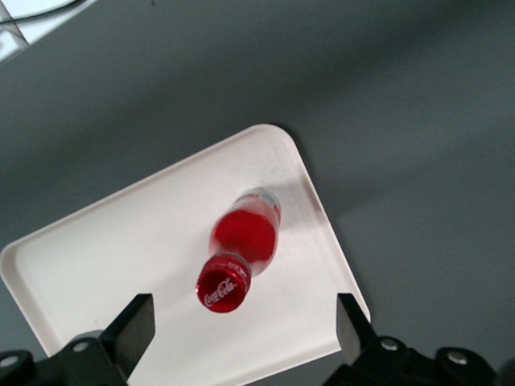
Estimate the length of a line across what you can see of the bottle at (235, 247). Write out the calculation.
Real size ≈ 4.7 cm
Edge pixels: (211, 231), (264, 268)
Size in pixels = √((264 - 211)² + (268 - 231)²) = 65 px
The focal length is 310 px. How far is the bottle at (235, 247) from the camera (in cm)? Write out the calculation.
Depth = focal length × real size / size in pixels = 310 × 4.7 / 65 = 22.4 cm
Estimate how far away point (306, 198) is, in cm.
32.9
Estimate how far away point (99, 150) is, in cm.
33.3
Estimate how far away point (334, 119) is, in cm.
31.5
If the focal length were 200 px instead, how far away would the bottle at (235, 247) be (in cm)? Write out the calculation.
Depth = focal length × real size / size in pixels = 200 × 4.7 / 65 = 14.5 cm
